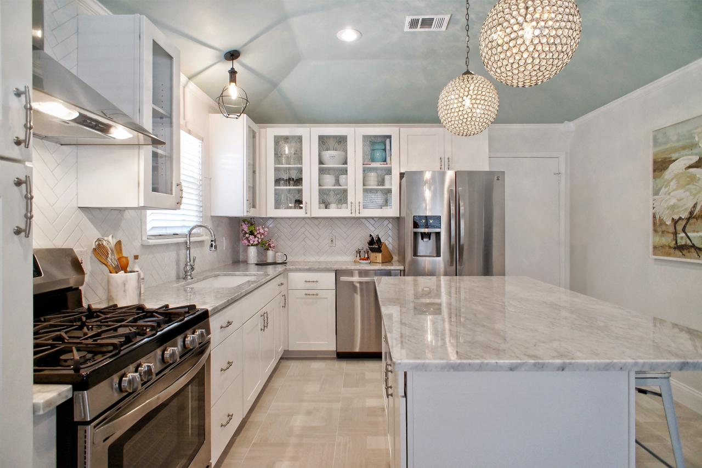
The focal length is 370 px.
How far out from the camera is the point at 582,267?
3879 mm

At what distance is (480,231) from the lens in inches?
135

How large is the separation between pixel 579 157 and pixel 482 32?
3.13m

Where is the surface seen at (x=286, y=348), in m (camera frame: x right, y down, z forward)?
(-0.63, 1.11, 3.63)

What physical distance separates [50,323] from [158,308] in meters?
0.38

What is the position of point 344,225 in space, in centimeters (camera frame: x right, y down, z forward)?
(-8, -9, 419)

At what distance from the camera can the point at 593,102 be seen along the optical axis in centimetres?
351

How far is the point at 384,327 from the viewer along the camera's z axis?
1.37 metres

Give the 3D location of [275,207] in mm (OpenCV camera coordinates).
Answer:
(-784, -277, 3867)

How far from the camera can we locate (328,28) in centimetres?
281

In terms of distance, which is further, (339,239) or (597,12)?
(339,239)

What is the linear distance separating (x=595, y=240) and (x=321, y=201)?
8.97 feet

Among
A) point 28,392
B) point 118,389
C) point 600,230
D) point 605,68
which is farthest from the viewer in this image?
point 600,230

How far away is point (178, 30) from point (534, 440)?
9.21ft

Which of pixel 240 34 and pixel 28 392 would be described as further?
pixel 240 34

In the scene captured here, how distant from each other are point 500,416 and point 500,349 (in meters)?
0.20

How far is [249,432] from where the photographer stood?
2365 mm

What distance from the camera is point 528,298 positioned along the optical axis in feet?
5.98

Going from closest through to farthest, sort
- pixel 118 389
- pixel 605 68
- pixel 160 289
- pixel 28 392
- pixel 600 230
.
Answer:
pixel 28 392 < pixel 118 389 < pixel 160 289 < pixel 605 68 < pixel 600 230

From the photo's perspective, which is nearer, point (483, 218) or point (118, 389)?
point (118, 389)

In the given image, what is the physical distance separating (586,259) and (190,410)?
383cm

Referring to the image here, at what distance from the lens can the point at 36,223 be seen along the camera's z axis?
5.12ft

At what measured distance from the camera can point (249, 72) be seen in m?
3.12
